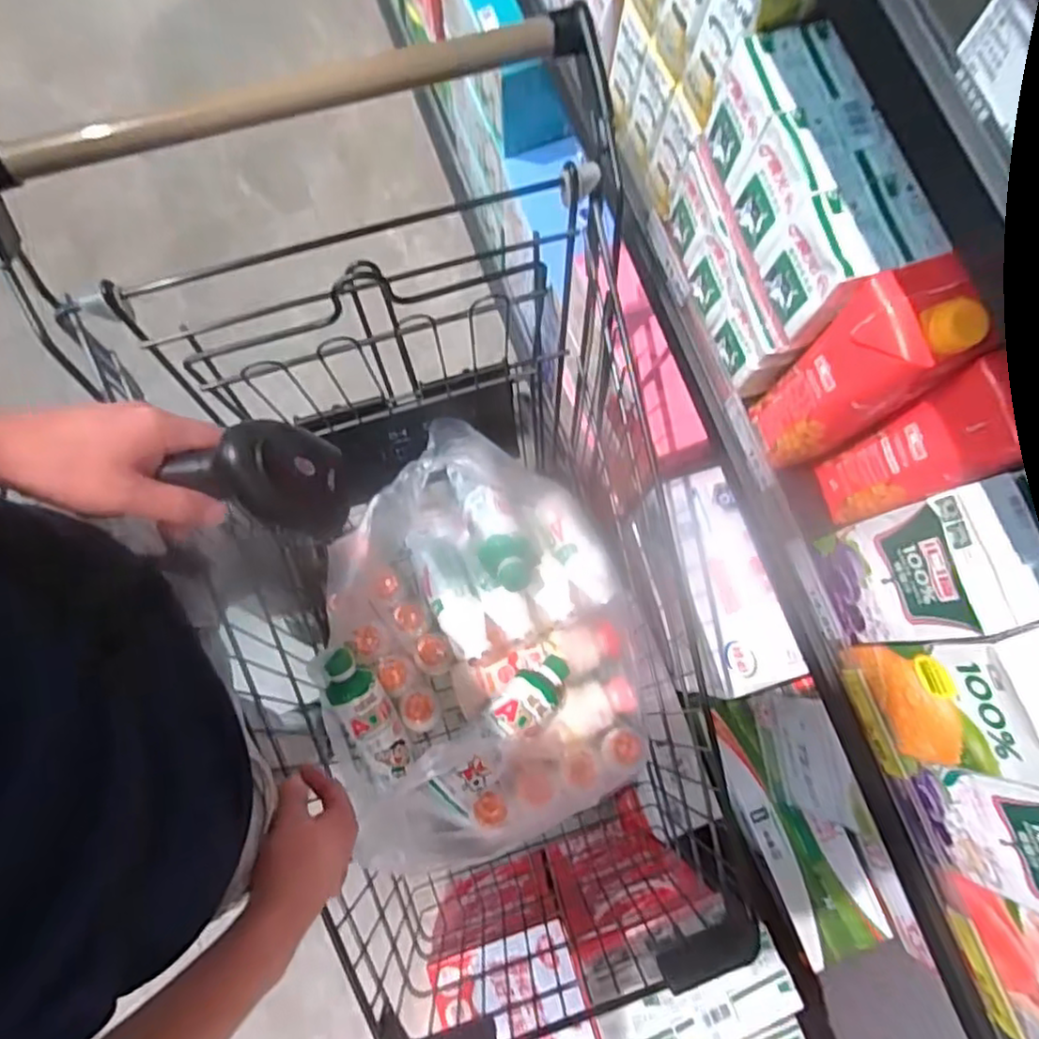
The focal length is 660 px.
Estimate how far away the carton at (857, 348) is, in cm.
49.4
